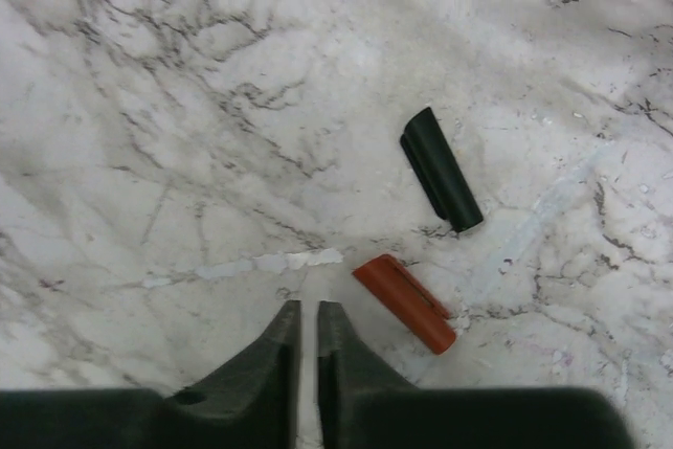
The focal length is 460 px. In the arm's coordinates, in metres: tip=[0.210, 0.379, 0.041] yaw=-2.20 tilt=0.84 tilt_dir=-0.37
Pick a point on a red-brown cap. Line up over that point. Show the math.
Red-brown cap: at (380, 274)
Going straight down, the gripper lands at: (333, 297)
Gap right in the image ≈ 0.020 m
Gap up in the image ≈ 0.010 m
Image right, in the arm's axes = (cos(yaw), sin(yaw)) = (cos(-2.20), sin(-2.20)) = (-0.589, -0.808)
Image up, in the arm's axes = (-sin(yaw), cos(yaw)) = (0.808, -0.589)
Move = gap right · image right + gap up · image up = 0.020 · (-0.589, -0.808) + 0.010 · (0.808, -0.589) = (-0.004, -0.022) m
Goal = tip + move = (0.210, 0.379) + (-0.004, -0.022) = (0.206, 0.357) m
Distance to move = √((-0.004)² + (-0.022)²) = 0.022 m
Already lined up (within 0.02 m)? 0.022 ≥ 0.02, so no
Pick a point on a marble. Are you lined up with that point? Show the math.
Marble: at (152, 180)
Going straight down, the gripper lands at: (333, 297)
Gap right in the image ≈ -0.077 m
Gap up in the image ≈ 0.047 m
Image right, in the arm's axes = (cos(yaw), sin(yaw)) = (cos(-2.20), sin(-2.20)) = (-0.589, -0.808)
Image up, in the arm's axes = (-sin(yaw), cos(yaw)) = (0.808, -0.589)
Move = gap right · image right + gap up · image up = -0.077 · (-0.589, -0.808) + 0.047 · (0.808, -0.589) = (0.083, 0.035) m
Goal = tip + move = (0.210, 0.379) + (0.083, 0.035) = (0.293, 0.414) m
Distance to move = √(0.083² + 0.035²) = 0.090 m
Lined up (within 0.02 m)? 0.090 ≥ 0.02, so no
